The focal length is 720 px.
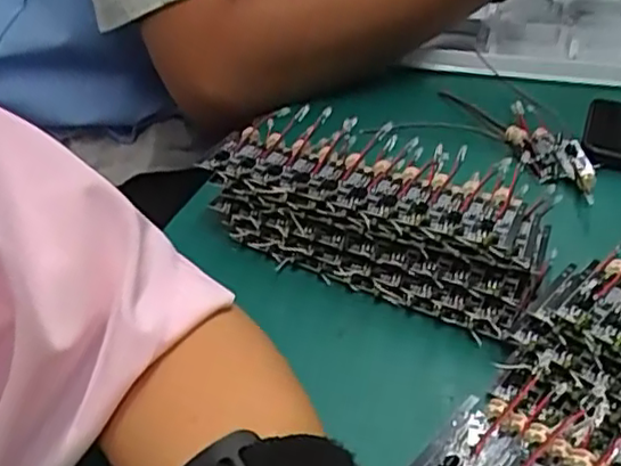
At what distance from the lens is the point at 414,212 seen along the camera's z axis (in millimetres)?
338

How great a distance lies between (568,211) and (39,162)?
284mm

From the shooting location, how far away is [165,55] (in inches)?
20.87

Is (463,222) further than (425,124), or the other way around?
(425,124)

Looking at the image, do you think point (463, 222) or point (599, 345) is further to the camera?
point (463, 222)

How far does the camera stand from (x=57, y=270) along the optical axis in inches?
8.59

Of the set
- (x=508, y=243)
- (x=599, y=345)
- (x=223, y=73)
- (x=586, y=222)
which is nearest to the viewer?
(x=599, y=345)

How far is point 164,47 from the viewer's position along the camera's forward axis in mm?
530

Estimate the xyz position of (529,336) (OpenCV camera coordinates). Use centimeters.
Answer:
(9.3, 4.4, 30.6)

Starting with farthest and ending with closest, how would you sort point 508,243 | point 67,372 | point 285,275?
point 285,275, point 508,243, point 67,372

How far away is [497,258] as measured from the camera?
1.074 ft

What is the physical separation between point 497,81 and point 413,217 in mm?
290

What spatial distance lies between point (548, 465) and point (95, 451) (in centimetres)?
15.2

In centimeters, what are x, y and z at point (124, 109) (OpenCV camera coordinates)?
(-16.7, -11.0, 64.3)

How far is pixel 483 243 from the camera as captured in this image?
32.5 cm

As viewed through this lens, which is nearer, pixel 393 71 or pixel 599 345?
pixel 599 345

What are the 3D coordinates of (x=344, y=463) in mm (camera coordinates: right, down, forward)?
(10, 66, 206)

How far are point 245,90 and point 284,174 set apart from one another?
0.707 ft

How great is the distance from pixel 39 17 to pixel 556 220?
48.6 cm

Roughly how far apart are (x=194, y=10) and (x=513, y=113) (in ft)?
0.800

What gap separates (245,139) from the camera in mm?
400

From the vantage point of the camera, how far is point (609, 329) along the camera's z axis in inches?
11.52

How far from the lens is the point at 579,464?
23.4 centimetres
